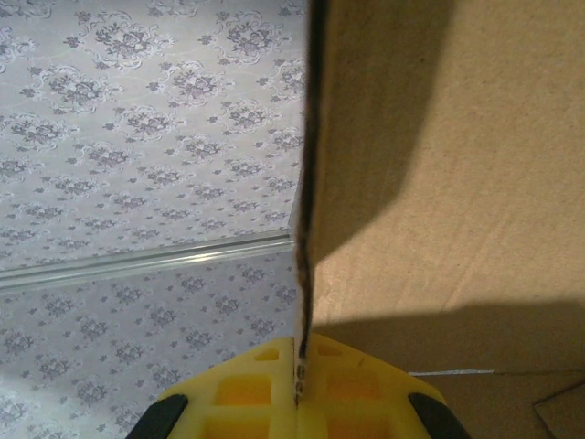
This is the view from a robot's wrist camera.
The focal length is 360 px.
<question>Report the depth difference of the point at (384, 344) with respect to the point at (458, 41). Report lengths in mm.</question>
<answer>Estimated 63 mm.</answer>
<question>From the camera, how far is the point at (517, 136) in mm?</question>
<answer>Looks like 83 mm.</answer>
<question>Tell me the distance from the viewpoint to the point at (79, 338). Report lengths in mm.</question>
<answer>Looks like 679 mm.</answer>
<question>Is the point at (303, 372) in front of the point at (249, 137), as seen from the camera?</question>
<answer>yes</answer>
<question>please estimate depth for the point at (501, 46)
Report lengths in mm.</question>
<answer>Its depth is about 69 mm.</answer>
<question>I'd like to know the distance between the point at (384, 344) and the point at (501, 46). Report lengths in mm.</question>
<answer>The distance is about 101 mm.</answer>
